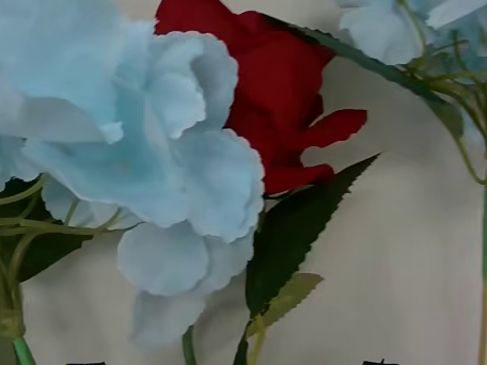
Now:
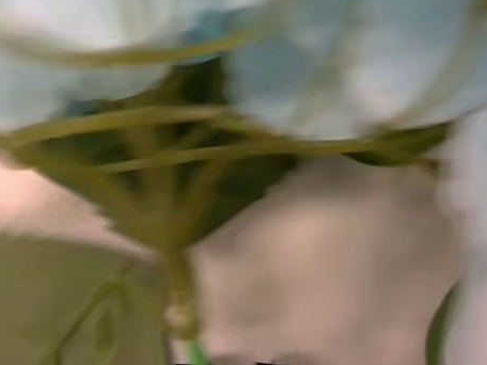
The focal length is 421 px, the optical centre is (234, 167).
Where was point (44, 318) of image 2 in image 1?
out of view
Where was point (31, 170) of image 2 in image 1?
out of view
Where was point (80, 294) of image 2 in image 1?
out of view
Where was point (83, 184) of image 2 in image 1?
out of view
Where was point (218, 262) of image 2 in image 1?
[58, 284]
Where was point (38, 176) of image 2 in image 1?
out of view
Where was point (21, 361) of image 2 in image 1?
out of view
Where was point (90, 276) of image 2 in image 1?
out of view
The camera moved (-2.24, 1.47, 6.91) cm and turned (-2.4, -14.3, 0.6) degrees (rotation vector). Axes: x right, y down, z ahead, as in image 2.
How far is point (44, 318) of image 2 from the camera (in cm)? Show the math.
Match in image 1: out of view, so can't triangulate
Estimated depth ≈ 10.9 cm
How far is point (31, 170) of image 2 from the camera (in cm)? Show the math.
Match in image 1: out of view, so can't triangulate
Estimated depth ≈ 10.9 cm
